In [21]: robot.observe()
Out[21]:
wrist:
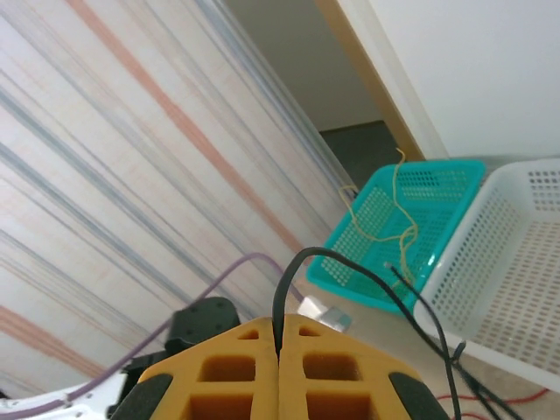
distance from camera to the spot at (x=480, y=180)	62.1 cm.
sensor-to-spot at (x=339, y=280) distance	76.8 cm.
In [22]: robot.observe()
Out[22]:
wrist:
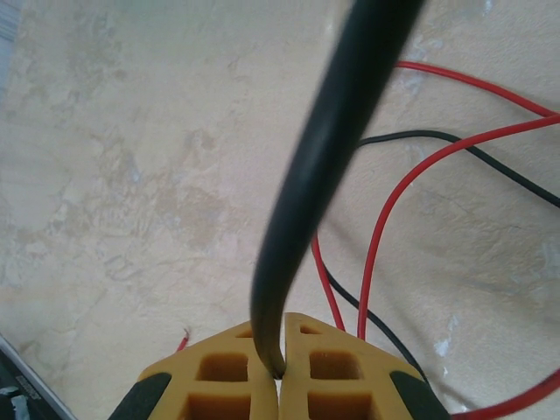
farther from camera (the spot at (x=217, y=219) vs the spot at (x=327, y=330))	The spot at (x=217, y=219).
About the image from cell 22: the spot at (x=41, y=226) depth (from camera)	36.3 cm.
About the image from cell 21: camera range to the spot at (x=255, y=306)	93.1 cm.
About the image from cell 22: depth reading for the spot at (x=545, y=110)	14.3 cm.
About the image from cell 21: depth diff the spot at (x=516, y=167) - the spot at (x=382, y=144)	-223.1 cm.
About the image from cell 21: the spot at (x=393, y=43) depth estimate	69.5 cm.
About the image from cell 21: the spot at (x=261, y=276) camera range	93.5 cm.
